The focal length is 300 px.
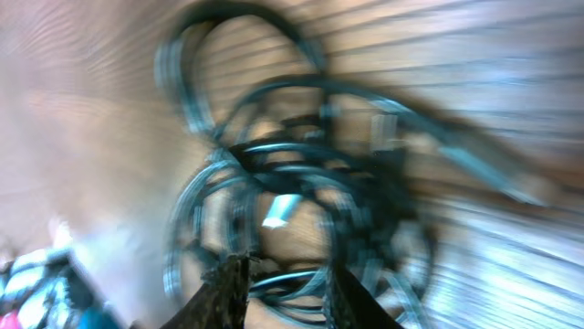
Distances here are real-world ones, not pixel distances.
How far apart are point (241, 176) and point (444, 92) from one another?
0.341 feet

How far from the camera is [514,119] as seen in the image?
8.5 centimetres

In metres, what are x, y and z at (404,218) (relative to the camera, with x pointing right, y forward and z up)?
(0.044, 0.113, -0.021)

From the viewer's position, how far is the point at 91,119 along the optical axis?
349 mm

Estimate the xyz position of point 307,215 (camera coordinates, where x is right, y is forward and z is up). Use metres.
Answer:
(0.009, 0.146, -0.026)

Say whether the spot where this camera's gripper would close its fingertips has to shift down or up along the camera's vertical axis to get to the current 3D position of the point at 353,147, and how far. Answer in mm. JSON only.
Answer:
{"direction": "up", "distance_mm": 41}

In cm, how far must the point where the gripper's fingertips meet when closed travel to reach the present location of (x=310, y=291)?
6.9

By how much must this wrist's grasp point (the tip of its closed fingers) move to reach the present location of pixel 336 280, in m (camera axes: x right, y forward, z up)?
(0.013, -0.012, 0.002)

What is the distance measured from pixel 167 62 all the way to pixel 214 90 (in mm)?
54

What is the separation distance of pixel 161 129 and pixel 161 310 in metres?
0.255

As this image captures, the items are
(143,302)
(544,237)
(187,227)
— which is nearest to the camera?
(544,237)

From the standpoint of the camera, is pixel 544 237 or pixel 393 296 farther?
pixel 393 296

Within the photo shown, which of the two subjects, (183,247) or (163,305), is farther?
(163,305)

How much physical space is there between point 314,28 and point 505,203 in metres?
0.093

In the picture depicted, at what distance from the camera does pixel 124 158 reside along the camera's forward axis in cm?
30.8

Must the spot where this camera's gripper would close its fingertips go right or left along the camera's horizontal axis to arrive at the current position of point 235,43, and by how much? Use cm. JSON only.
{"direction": "left", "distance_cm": 2.7}

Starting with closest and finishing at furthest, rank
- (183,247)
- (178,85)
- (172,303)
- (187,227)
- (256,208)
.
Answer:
(256,208), (178,85), (187,227), (183,247), (172,303)

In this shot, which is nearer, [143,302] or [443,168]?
[443,168]

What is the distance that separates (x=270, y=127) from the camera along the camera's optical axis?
0.486 feet

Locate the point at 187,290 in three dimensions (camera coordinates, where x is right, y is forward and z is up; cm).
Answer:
(-9.9, 28.6, -12.3)

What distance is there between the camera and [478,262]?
0.334 ft

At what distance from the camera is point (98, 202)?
1.425 feet

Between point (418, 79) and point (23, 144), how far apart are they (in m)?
0.914

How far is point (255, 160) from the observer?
0.152 meters

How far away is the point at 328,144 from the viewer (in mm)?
126

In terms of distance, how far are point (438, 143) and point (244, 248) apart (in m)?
0.122

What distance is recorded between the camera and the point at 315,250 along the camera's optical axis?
149 millimetres
